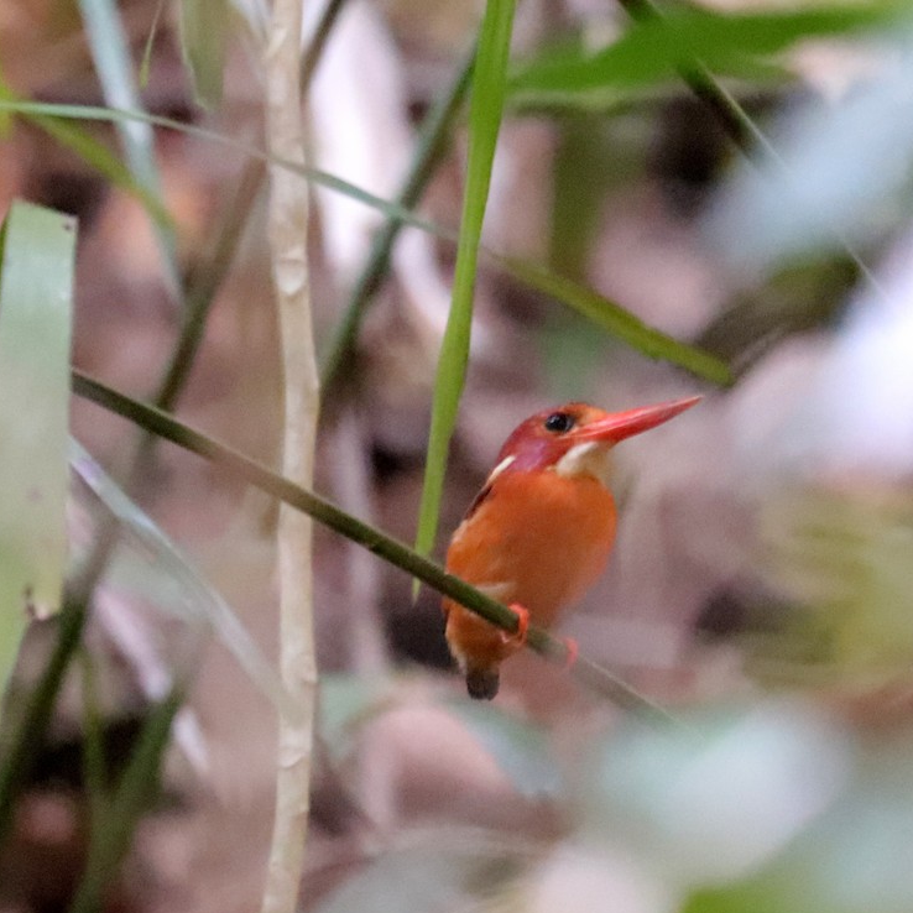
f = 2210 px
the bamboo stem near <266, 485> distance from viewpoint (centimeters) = 50.3
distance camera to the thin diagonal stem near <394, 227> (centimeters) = 75.2
